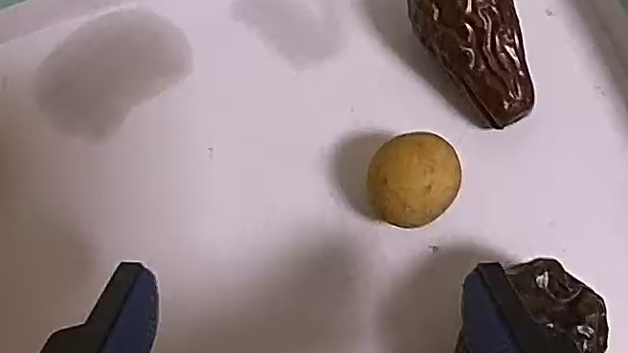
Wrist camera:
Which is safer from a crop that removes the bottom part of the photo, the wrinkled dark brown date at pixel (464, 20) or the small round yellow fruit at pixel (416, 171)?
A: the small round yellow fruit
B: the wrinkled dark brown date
B: the wrinkled dark brown date
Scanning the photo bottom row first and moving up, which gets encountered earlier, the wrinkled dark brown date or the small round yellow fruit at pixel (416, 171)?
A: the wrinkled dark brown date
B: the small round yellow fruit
B: the small round yellow fruit
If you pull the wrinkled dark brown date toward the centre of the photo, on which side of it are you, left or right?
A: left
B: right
A: left
